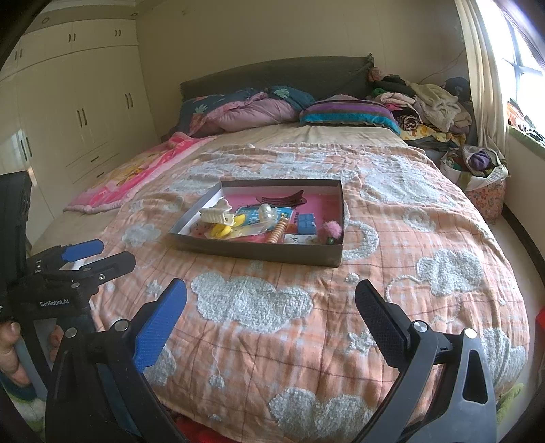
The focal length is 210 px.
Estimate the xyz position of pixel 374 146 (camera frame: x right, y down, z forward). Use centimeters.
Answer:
(39.5, -29.5, 69.3)

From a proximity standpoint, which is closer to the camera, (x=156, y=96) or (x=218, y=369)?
(x=218, y=369)

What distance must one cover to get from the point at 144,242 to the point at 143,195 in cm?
34.2

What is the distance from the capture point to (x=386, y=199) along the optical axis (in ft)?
1.361

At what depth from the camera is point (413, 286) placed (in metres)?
0.237

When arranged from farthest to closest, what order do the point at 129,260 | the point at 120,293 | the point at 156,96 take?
1. the point at 156,96
2. the point at 120,293
3. the point at 129,260

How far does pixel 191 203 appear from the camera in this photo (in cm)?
51.0

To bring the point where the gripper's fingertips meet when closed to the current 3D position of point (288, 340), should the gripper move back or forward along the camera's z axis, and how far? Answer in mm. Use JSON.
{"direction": "forward", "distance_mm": 86}

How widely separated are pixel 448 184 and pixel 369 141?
47.2cm

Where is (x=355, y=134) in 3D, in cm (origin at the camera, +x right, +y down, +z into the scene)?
(43.5, -46.0, 94.6)

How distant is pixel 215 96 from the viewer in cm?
139.0

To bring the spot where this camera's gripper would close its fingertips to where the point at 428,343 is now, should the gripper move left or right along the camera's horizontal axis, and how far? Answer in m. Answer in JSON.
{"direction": "right", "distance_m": 0.057}

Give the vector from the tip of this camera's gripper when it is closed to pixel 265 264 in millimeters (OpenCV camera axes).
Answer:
(-10, 27, 194)

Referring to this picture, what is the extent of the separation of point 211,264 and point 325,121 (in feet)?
3.784

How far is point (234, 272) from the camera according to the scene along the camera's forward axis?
316 mm

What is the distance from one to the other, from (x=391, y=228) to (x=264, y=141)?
30.62 inches

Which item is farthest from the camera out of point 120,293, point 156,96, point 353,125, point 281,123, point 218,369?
point 156,96

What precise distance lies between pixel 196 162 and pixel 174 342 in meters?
0.773

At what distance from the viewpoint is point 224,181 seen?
527 mm

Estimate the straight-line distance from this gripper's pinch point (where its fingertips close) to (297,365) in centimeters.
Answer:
13.8

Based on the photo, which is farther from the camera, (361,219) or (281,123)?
(281,123)

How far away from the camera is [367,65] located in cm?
145.1

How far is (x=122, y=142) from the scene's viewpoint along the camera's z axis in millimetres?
2032

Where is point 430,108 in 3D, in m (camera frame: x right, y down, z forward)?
(1.252, -0.904, 1.097)

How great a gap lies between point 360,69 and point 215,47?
166.8cm

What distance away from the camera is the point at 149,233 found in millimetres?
434

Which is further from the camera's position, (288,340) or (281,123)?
(281,123)
